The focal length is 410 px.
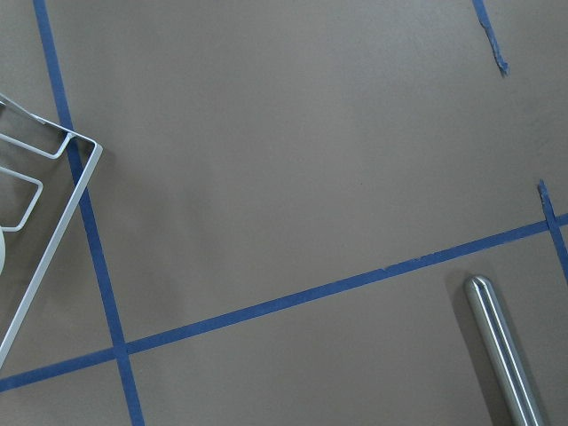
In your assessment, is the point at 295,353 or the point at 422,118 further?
the point at 422,118

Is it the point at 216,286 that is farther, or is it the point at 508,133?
the point at 508,133

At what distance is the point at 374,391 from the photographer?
35.4 centimetres

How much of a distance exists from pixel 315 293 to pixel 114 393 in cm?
18.6

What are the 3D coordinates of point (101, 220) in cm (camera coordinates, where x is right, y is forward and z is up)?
(-15.7, 35.4, -0.4)

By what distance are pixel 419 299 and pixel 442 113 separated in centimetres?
17.4

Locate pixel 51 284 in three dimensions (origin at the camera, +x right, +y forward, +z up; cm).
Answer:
(-19.6, 34.6, -5.8)

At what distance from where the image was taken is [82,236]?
35.2 cm

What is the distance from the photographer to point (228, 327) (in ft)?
1.154

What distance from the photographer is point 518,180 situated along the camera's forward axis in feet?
1.261

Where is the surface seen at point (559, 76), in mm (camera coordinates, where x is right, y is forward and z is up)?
(267, 399, 135)

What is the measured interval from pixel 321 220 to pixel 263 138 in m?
0.091

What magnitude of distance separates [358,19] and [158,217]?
0.857 ft

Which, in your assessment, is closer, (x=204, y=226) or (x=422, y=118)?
(x=204, y=226)

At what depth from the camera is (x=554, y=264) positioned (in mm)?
378

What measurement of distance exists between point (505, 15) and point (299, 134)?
0.238 m

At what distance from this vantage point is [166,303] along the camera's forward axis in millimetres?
351

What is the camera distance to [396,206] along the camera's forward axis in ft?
1.225

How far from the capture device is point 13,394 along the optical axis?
1.097 feet

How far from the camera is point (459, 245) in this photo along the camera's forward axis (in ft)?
1.225

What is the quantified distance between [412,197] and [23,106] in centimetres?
35.4
